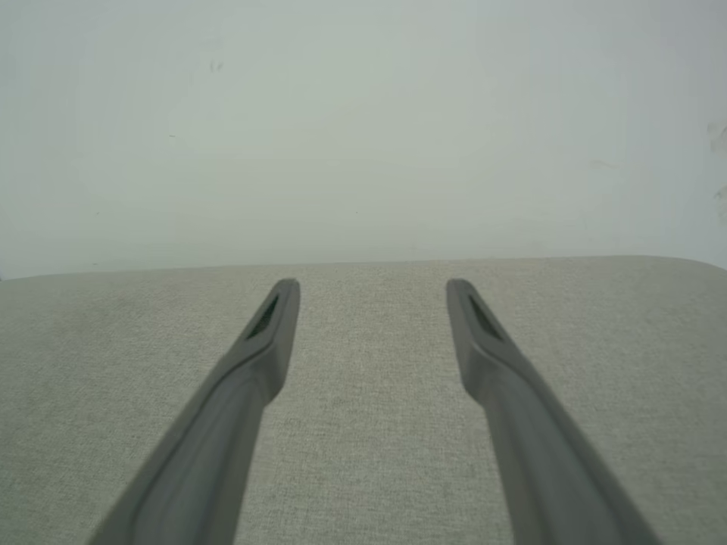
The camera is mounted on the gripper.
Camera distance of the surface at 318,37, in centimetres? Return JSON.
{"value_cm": 49.4}
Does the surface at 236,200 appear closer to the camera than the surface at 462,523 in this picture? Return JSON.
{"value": false}
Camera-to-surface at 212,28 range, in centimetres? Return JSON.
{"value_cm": 50.5}
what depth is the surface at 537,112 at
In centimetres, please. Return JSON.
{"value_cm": 50.8}
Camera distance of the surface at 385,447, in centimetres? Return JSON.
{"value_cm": 23.8}
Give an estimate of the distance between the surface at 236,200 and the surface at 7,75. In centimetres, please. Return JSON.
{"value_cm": 41.2}
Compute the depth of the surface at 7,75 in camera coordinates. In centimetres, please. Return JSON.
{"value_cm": 56.8}
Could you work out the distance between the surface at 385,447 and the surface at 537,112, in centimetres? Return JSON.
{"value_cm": 48.9}
